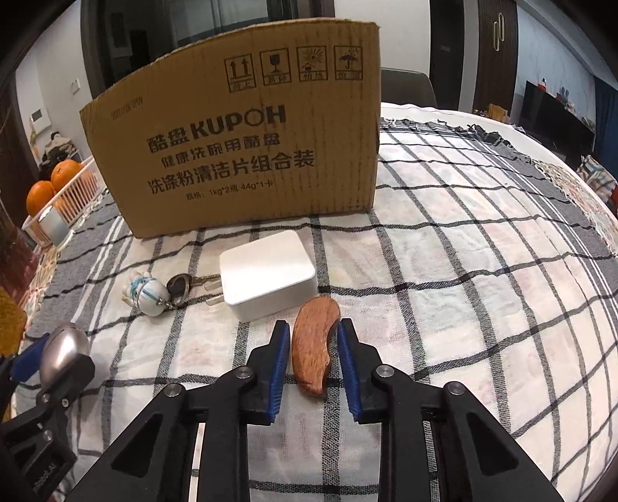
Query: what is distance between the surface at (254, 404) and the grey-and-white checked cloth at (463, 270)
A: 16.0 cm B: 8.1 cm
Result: A: 16.0 cm
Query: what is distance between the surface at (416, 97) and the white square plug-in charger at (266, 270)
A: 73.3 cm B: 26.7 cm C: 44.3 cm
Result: A: 73.3 cm
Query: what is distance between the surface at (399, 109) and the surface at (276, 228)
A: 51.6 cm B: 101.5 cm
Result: A: 51.6 cm
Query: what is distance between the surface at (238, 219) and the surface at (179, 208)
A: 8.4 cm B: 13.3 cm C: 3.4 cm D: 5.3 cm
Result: D: 5.3 cm
